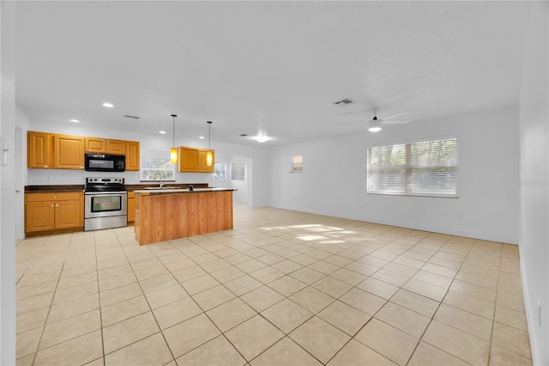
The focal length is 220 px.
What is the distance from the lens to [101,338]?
1.73 m

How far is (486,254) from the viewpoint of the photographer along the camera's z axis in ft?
11.6

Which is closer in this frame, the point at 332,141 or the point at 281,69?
the point at 281,69

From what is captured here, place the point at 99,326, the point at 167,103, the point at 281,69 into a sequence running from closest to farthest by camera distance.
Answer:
the point at 99,326
the point at 281,69
the point at 167,103

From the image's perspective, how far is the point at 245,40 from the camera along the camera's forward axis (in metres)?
2.20

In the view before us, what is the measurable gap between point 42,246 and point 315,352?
5.04 metres

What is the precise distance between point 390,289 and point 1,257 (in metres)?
3.04

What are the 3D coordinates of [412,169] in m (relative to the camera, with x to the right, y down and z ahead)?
(3.30, -0.32, 5.38)

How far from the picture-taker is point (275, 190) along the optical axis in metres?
9.33

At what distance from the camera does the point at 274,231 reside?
5141mm

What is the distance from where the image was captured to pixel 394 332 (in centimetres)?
180

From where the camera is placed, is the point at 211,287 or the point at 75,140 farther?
the point at 75,140

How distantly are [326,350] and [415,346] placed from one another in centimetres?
67

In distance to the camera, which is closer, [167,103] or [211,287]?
[211,287]

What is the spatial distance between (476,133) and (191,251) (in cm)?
584

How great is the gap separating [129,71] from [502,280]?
17.0 ft

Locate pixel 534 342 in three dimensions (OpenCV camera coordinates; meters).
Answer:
(1.77, 1.08, 1.53)

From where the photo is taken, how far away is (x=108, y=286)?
2.54 meters

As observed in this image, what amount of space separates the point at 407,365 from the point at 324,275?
1.35 meters

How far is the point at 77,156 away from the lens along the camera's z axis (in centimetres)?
526

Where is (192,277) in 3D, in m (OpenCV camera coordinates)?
(-1.00, 1.16, 2.74)

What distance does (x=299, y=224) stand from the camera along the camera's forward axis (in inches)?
234

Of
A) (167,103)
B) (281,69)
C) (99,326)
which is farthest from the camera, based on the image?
(167,103)
